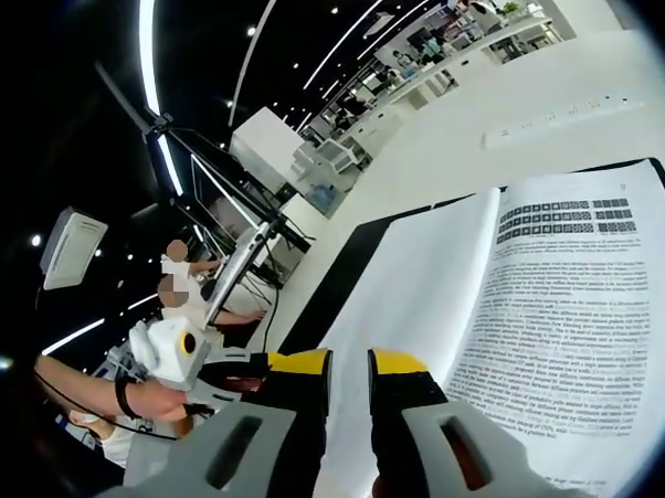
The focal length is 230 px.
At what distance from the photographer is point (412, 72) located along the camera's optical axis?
371.1 centimetres

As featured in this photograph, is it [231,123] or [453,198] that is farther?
[231,123]

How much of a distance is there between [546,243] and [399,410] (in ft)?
0.50

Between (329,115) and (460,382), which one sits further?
(329,115)

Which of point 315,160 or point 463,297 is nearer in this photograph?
point 463,297

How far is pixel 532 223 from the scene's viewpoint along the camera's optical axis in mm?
132

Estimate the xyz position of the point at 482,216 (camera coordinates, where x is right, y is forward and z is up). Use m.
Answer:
(0.142, 0.188, 0.031)

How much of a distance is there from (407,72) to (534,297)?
17.964 ft

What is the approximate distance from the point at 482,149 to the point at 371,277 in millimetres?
256

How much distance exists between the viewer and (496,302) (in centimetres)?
12.8

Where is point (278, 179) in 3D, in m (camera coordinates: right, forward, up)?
(-1.046, 4.302, 1.344)

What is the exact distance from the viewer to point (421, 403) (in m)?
0.07

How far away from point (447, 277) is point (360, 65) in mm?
5950

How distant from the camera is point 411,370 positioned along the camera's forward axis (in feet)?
0.28

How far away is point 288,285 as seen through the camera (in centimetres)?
54.5

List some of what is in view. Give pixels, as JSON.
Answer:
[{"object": "printed page", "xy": [579, 278]}]

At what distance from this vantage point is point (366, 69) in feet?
13.55

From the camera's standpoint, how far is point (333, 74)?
171.98 inches
